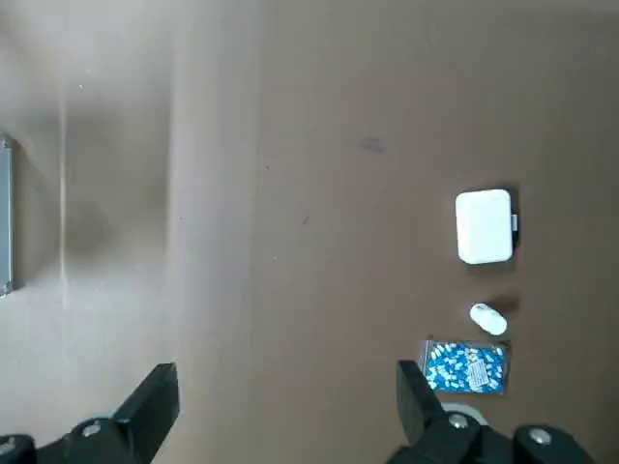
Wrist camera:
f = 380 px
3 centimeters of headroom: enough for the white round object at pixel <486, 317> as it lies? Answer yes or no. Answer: no
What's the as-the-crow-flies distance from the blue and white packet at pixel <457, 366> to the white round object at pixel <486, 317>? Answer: 10.4 centimeters
